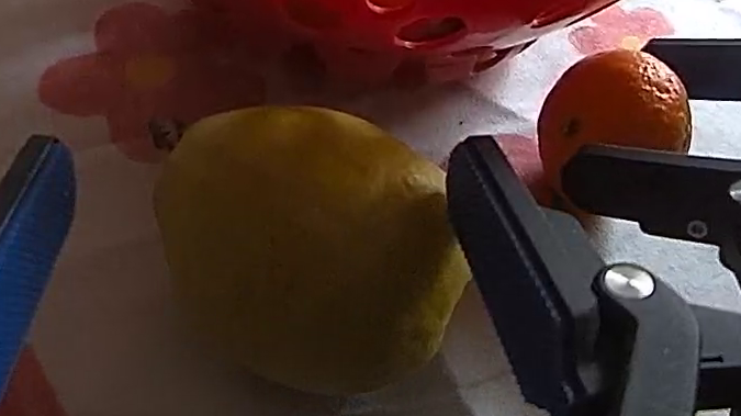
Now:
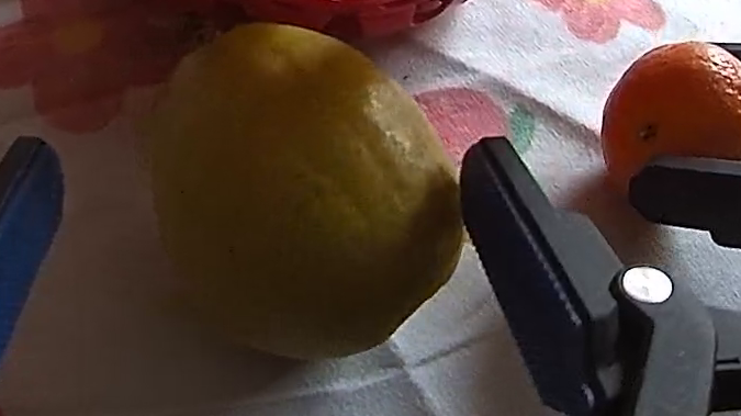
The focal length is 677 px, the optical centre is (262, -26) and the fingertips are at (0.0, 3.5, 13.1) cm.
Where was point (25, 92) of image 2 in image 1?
[99, 121]
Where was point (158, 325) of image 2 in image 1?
[224, 345]
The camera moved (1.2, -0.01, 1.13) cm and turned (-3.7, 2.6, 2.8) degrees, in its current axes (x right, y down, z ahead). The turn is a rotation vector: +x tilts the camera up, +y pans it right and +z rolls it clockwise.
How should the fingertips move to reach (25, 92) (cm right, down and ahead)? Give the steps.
Same point in image 1: (99, 121)
Lens distortion: too large to triangulate
Estimated depth: about 18.2 cm
Right of the camera: about -6.7 cm
Down from the camera: about 3.4 cm
Offset = (right, down, depth) - fingertips = (-6.7, 3.4, 18.2) - (0.0, 3.5, 13.1) = (-6.7, -0.1, 5.1) cm
Between the fingers? no
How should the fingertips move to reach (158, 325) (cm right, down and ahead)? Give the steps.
Same point in image 1: (224, 345)
Lens distortion: too large to triangulate
Estimated depth: about 13.4 cm
Right of the camera: about -2.3 cm
Down from the camera: about 7.8 cm
Offset = (right, down, depth) - fingertips = (-2.3, 7.8, 13.4) - (0.0, 3.5, 13.1) = (-2.3, 4.3, 0.3) cm
Between the fingers? no
